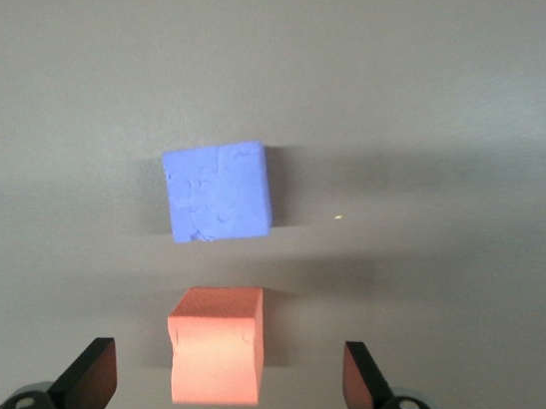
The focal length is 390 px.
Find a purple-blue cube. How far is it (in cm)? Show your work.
Location: (217, 192)
Edge pixels: (168, 199), (269, 187)
Apparent size = sqrt((269 - 168)^2 + (199 - 187)^2) = 102 px
Real size: about 6.3 cm
Distance from the camera = focal length * real size / apparent size = 390 * 6.3 / 102 = 24.1 cm
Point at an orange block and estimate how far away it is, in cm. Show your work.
Location: (217, 357)
Edge pixels: (216, 287), (216, 404)
Apparent size = 404 - 287 = 117 px
Real size: about 8.3 cm
Distance from the camera = focal length * real size / apparent size = 390 * 8.3 / 117 = 27.7 cm
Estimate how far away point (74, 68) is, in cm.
29.0
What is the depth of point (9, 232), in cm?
31.5
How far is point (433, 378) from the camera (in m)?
0.305
